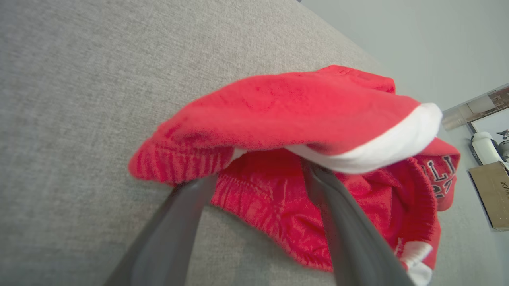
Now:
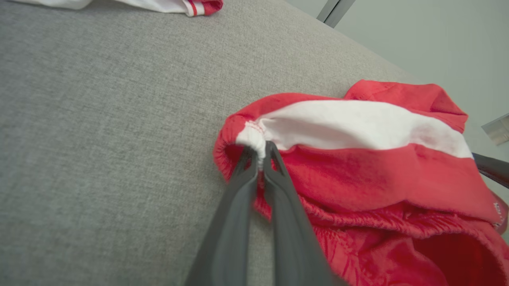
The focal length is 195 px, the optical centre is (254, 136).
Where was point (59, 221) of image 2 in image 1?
out of view
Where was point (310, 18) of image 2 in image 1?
out of view
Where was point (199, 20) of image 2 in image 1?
out of view
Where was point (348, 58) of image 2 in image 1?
[293, 33]
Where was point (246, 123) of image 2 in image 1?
moved
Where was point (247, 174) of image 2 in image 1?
moved
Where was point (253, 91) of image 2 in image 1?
[109, 74]
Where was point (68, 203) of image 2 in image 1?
out of view
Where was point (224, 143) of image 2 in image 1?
moved
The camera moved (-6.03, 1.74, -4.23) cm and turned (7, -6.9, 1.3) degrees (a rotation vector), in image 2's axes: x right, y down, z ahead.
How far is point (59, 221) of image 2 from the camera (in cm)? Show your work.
Same point in image 1: out of view, so can't triangulate
Estimated depth ≈ 7.4 cm
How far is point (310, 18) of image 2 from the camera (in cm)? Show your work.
Same point in image 1: out of view, so can't triangulate
Estimated depth ≈ 29.4 cm
